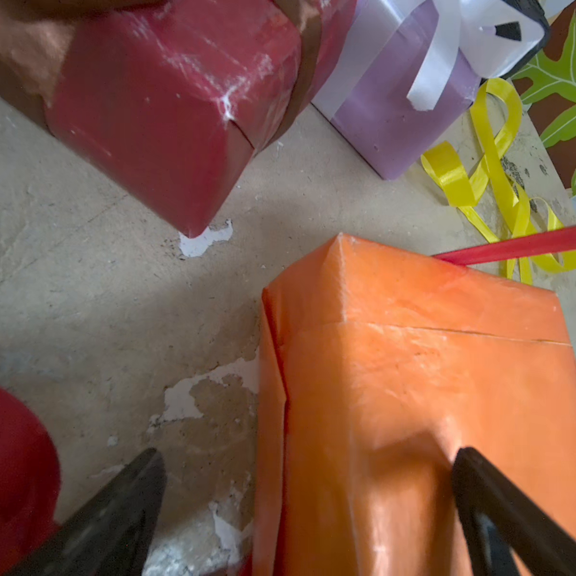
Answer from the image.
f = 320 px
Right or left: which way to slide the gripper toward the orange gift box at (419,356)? right
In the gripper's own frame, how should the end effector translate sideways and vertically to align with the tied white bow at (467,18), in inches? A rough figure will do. right: 4, then up: 5
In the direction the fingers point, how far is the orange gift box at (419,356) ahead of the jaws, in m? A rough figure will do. 0.02
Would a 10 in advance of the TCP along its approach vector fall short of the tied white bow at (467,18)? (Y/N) N
